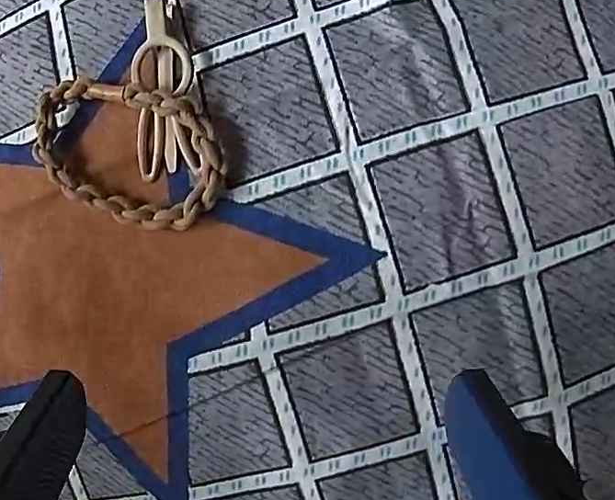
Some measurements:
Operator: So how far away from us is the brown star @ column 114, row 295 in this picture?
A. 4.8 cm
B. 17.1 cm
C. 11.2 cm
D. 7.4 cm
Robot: B
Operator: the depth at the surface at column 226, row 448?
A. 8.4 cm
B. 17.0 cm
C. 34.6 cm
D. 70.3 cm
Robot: B
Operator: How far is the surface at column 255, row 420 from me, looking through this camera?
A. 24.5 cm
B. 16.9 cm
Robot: B
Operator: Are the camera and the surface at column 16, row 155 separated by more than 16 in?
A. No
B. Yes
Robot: A
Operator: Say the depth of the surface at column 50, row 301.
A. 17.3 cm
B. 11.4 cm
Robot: A
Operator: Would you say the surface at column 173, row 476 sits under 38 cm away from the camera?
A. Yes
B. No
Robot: A
